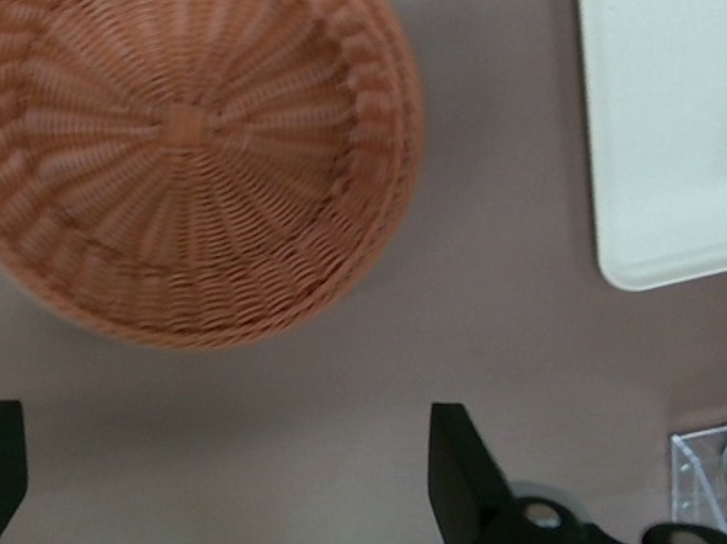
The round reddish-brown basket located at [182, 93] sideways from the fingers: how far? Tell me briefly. Best guess: 5.3 cm left.
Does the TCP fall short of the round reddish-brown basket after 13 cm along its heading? Yep
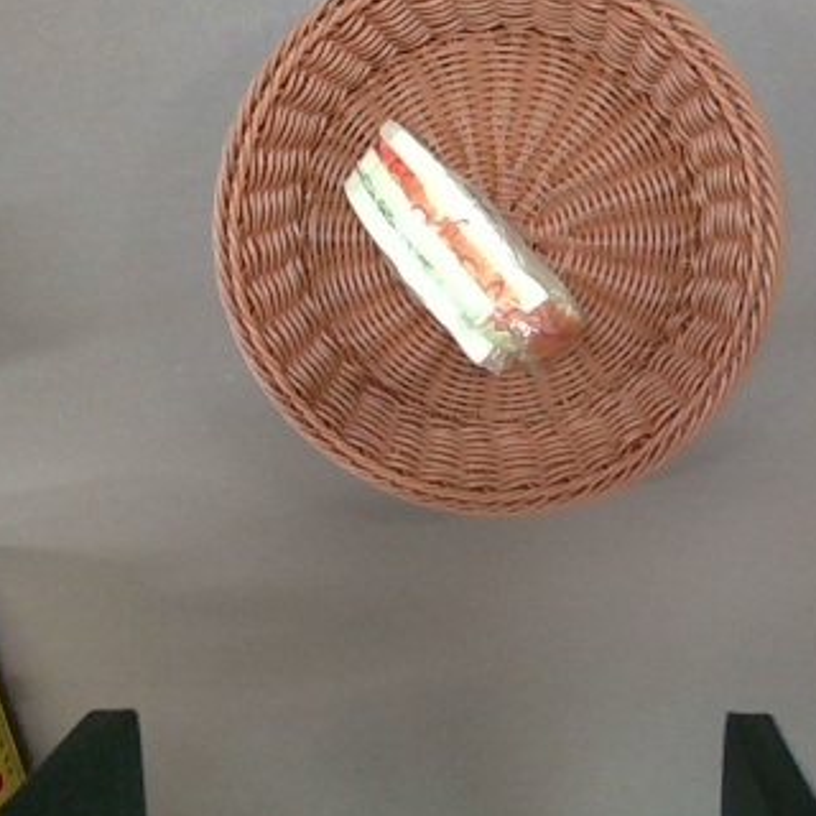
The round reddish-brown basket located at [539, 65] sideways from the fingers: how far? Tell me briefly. Best guess: 2.8 cm right.
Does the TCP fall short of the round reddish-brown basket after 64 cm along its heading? Nope
